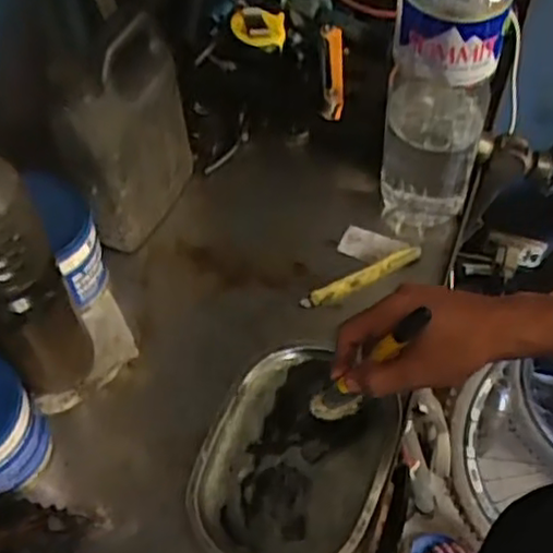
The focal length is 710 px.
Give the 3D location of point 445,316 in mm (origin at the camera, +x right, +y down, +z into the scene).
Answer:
(121, 30, 495)

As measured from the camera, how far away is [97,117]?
2.093 feet

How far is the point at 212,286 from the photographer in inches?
28.74

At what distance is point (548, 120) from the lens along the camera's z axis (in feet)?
3.643

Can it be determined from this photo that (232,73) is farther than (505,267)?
No

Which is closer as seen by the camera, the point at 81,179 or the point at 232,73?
the point at 81,179

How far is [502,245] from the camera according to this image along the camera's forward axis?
4.491 ft

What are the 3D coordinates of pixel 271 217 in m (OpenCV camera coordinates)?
(-0.002, -0.055, 0.758)

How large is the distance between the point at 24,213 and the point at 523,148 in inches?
19.04

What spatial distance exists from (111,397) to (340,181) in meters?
0.325

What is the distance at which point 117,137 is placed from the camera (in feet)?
2.169

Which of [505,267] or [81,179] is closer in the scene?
[81,179]

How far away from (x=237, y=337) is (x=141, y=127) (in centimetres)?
20.3

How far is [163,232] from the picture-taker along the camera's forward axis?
760 mm

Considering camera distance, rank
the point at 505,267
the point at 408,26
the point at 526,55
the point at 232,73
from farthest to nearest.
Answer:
the point at 505,267
the point at 526,55
the point at 232,73
the point at 408,26

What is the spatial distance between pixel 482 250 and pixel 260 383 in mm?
848

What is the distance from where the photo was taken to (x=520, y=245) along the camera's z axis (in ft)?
4.493

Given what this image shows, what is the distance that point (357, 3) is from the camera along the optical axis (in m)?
0.842

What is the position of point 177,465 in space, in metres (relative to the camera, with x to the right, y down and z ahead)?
(-0.088, 0.170, 0.625)

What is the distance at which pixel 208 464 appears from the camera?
0.598 m

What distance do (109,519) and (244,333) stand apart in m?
0.214

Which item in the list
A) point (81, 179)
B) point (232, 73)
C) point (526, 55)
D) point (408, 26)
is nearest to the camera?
point (408, 26)

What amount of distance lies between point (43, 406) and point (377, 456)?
0.306 m
